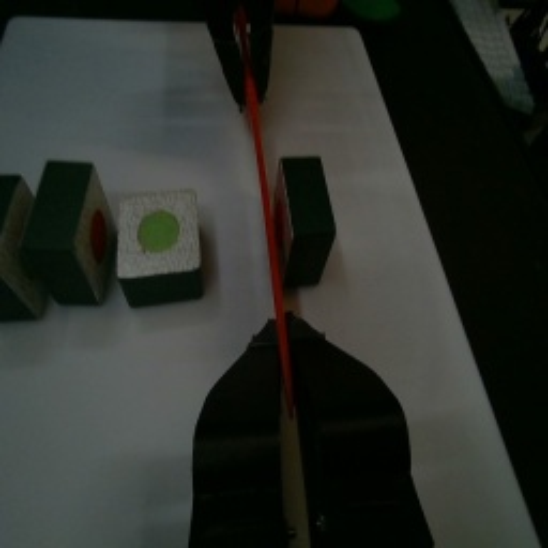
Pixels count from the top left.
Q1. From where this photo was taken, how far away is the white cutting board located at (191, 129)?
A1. 22.4 cm

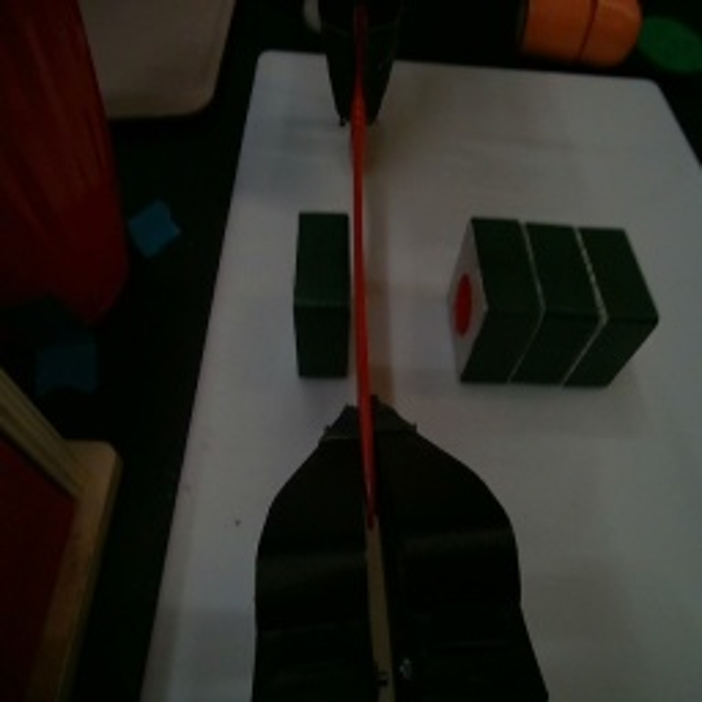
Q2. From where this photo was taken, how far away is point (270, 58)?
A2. 29.2 cm

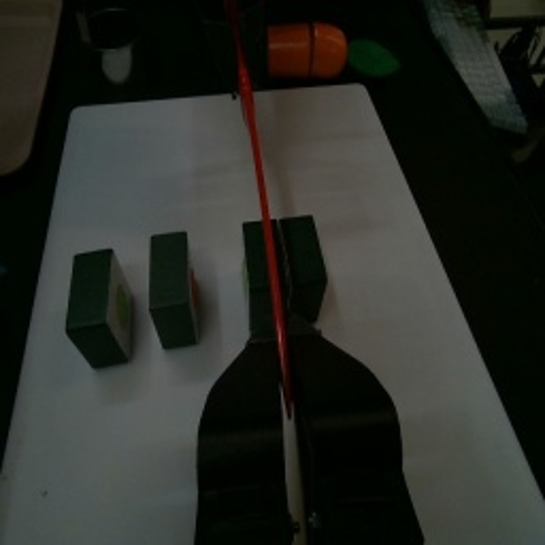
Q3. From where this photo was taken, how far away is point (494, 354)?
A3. 20.0 cm

